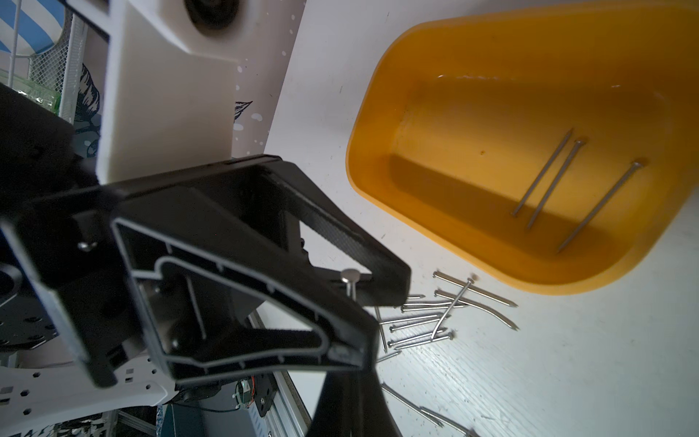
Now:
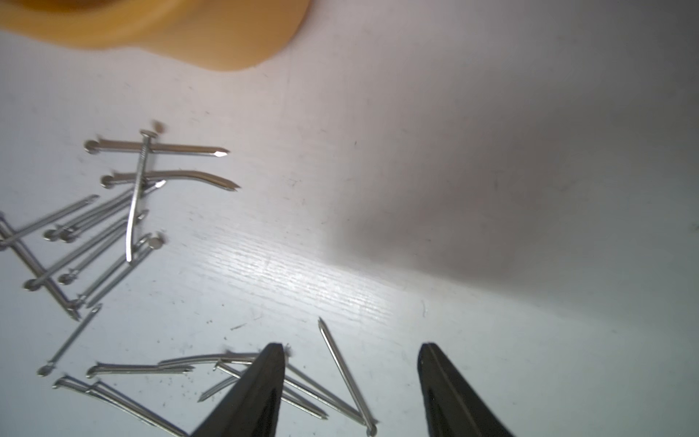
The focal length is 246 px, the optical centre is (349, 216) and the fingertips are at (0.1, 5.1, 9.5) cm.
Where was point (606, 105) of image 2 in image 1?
out of view
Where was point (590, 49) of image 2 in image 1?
out of view
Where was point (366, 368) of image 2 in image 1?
out of view
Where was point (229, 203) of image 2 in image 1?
[508, 335]
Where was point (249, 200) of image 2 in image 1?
[523, 339]
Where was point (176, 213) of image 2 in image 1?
[468, 324]
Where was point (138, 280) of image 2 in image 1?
[428, 349]
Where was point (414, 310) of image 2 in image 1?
out of view
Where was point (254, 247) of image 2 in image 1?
[517, 371]
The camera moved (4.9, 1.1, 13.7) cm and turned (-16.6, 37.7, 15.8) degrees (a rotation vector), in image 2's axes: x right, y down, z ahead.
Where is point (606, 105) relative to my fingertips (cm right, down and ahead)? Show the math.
In image 1: out of view, so can't triangulate
Depth ~ 10.2 cm
Right of the camera ~ 10.7 cm
Down from the camera ~ -4.3 cm
From the fingertips = (right, down, depth) - fingertips = (10.7, -4.3, 10.2) - (0.1, 5.1, 9.5) = (10.6, -9.4, 0.7) cm
If I closed now, would that point be between the fingertips? no
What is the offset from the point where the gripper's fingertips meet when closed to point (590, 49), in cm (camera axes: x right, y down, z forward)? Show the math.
In image 1: out of view, so can't triangulate
Depth ~ 9.8 cm
Right of the camera ~ 9.6 cm
Down from the camera ~ -6.2 cm
From the fingertips = (right, down, depth) - fingertips = (9.6, -6.2, 9.8) - (0.1, 5.1, 9.5) = (9.5, -11.3, 0.3) cm
If I closed now, would that point be between the fingertips? no
